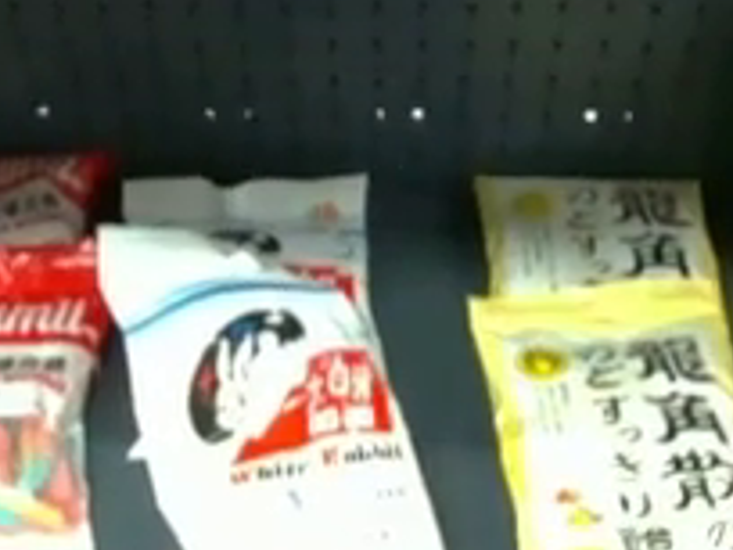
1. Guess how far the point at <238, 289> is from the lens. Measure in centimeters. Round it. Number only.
50
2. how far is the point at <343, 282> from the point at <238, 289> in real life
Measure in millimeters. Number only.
76
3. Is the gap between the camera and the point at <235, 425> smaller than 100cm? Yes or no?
Yes.
